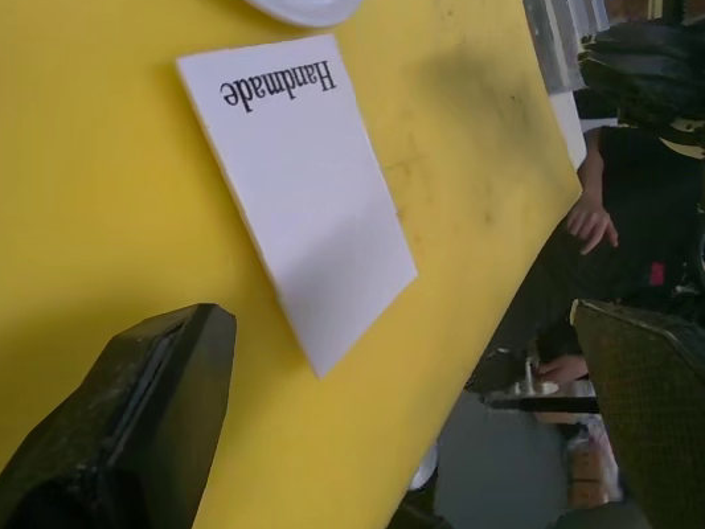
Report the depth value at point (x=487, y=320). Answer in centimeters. 26.4 centimeters.
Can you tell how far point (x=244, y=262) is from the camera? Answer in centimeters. 13.4 centimeters.
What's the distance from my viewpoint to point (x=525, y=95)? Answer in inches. 14.5 inches.
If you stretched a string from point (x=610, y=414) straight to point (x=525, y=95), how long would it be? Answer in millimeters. 325 millimeters.
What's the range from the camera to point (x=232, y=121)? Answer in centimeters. 12.9 centimeters.
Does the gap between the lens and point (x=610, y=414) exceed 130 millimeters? No.
